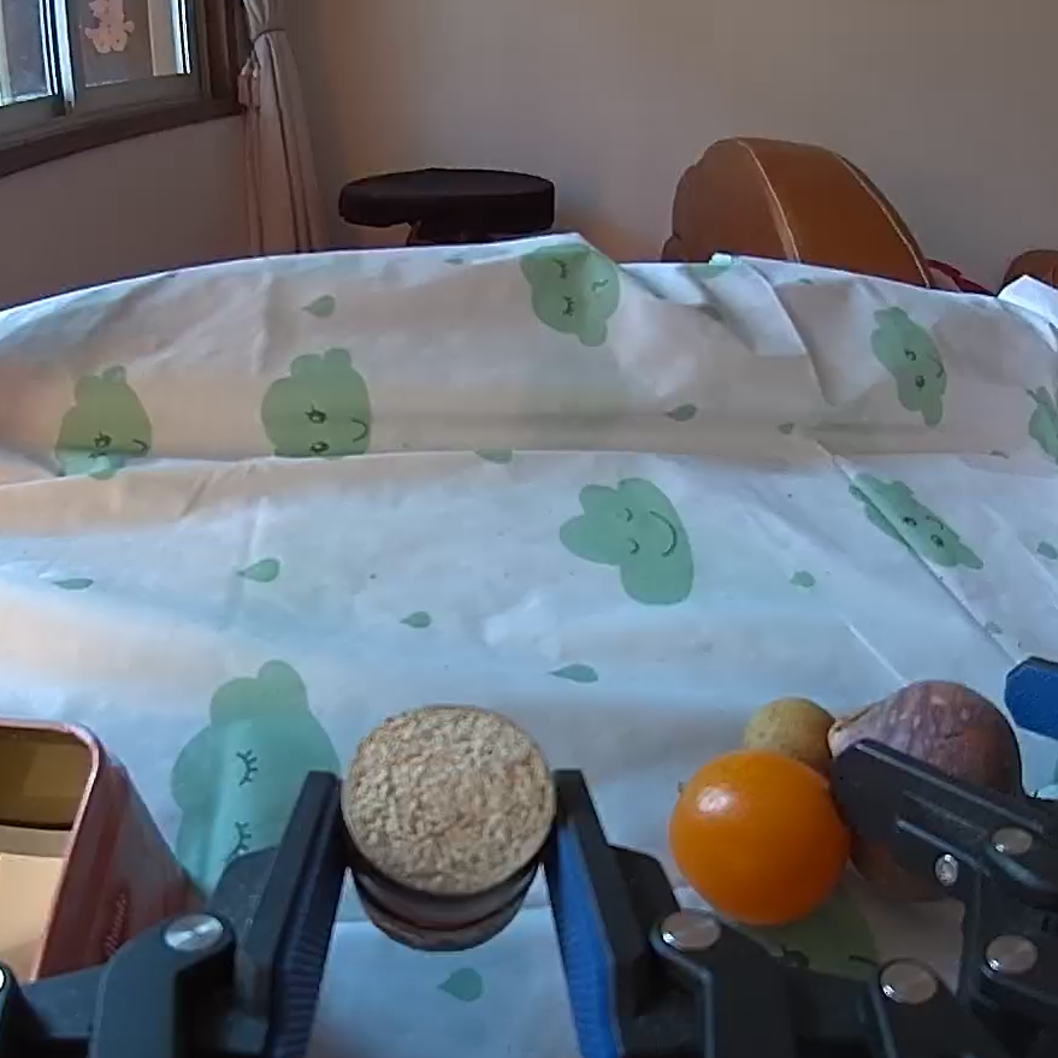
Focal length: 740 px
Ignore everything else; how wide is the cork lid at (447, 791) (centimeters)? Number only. 3.1
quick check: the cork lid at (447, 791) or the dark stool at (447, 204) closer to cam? cork lid
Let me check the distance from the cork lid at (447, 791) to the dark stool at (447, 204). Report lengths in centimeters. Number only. 192.3
